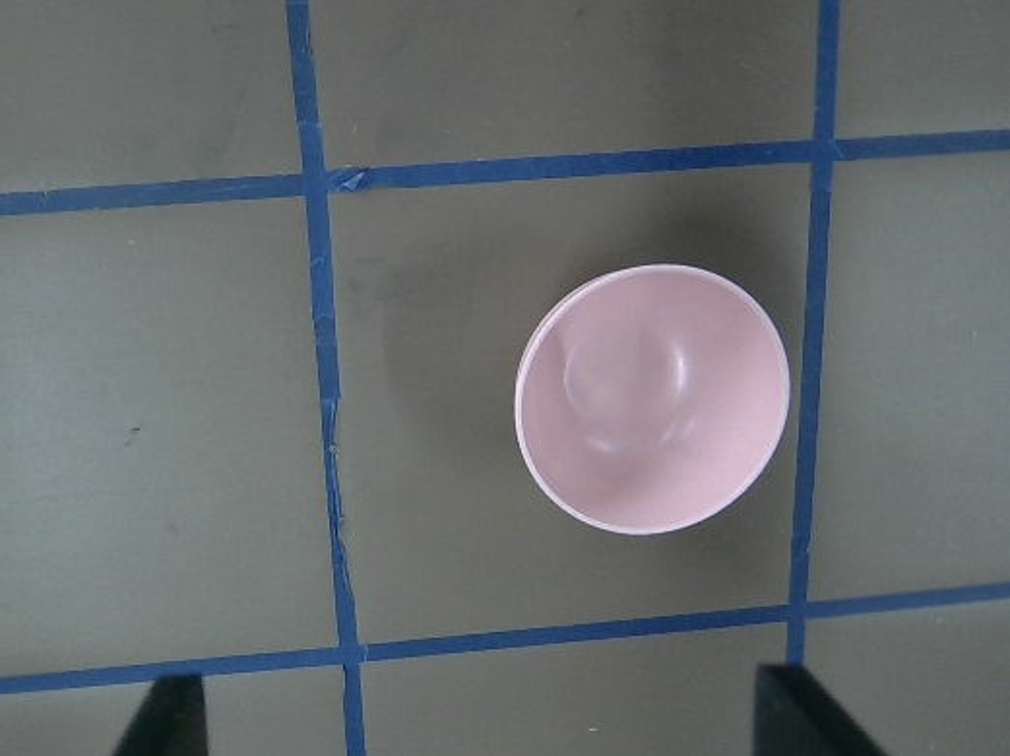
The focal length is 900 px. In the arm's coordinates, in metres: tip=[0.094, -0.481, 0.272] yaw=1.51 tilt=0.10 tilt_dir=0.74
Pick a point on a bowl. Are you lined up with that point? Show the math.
Bowl: pixel (656, 377)
Going straight down, the gripper lands at: (393, 387)
Error right in the picture ≈ 0.125 m
Error up in the picture ≈ 0.001 m
Picture right, in the arm's axes = (cos(yaw), sin(yaw)) = (cos(1.51), sin(1.51)) = (0.061, 0.998)
Picture up, in the arm's axes = (-sin(yaw), cos(yaw)) = (-0.998, 0.061)
Move = error right · picture right + error up · picture up = 0.125 · (0.061, 0.998) + 0.001 · (-0.998, 0.061) = (0.007, 0.125) m
New position = tip + move = (0.094, -0.481) + (0.007, 0.125) = (0.101, -0.356) m
Length of the move = √(0.007² + 0.125²) = 0.125 m
Lined up (within 0.02 m)? 0.125 ≥ 0.02, so no
